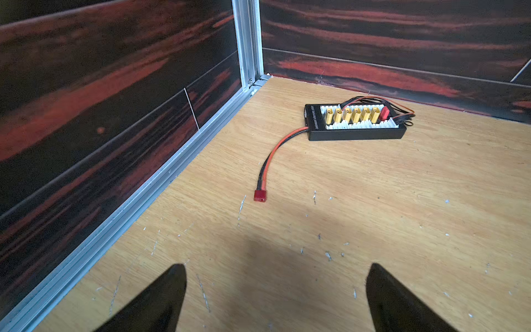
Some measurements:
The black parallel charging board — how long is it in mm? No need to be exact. 131 mm end to end.
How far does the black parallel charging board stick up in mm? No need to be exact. I'd say 25 mm.
